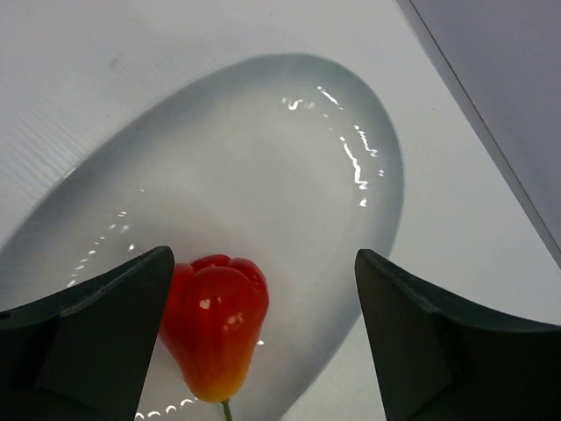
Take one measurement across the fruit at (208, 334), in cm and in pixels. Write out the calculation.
True span ≈ 7.2 cm
Edges: (193, 394), (229, 258)
Apparent span = √((229 - 193)² + (394 - 258)²) = 141 px
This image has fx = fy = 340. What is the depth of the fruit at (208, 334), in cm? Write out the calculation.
Distance = focal length × true span / apparent span = 340 × 7.2 / 141 = 17.4 cm
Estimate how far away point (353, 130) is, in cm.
26.3
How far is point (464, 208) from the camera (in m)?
0.36
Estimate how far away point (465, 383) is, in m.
0.07
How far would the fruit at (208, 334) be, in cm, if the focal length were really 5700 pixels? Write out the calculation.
Distance = focal length × true span / apparent span = 5700 × 7.2 / 141 = 291.1 cm
